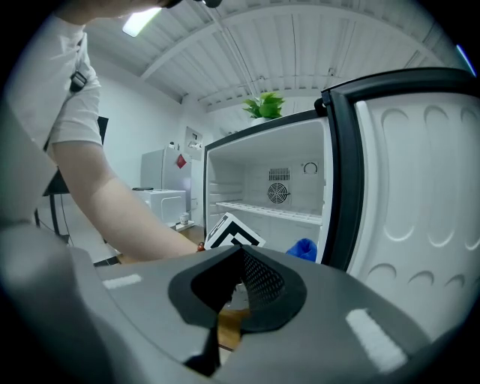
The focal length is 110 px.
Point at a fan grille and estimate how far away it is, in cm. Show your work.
Pixel: (277, 191)
Edge pixels: (270, 186), (284, 200)
Apparent size = sqrt((284 - 270)^2 + (200 - 186)^2) = 20 px
Real size ≈ 8.0 cm
Depth = focal length * real size / apparent size = 110 * 8.0 / 20 = 44.0 cm
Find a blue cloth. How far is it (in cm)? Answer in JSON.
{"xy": [304, 250], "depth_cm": 19.7}
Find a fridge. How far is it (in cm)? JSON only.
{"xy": [166, 168], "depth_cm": 120.3}
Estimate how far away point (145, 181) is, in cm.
126.8
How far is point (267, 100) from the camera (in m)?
0.322
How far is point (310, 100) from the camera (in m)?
1.803
